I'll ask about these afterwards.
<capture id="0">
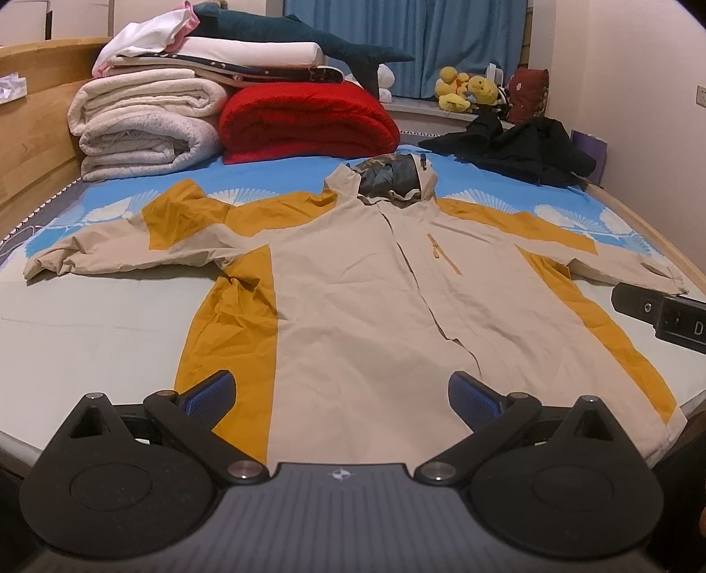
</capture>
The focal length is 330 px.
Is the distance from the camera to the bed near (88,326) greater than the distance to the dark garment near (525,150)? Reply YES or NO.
NO
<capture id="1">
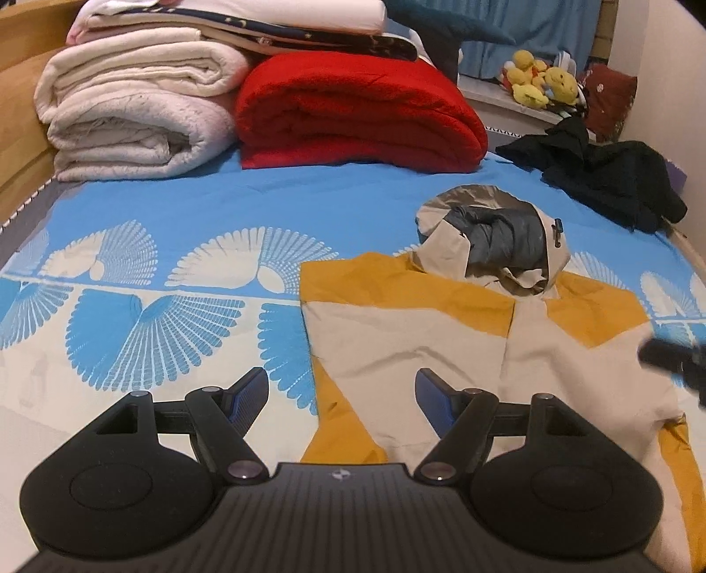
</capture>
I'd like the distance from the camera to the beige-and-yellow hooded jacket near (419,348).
Roughly 14 in
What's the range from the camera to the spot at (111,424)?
Roughly 3 in
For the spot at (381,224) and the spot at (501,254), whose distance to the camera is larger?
The spot at (381,224)
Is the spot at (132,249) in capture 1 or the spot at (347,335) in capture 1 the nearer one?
The spot at (347,335) in capture 1
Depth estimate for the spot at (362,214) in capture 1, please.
Roughly 23 in
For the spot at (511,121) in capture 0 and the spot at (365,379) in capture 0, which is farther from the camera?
The spot at (511,121) in capture 0
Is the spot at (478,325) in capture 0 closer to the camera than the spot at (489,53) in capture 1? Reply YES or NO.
YES
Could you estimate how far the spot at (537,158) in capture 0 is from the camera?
Roughly 40 in
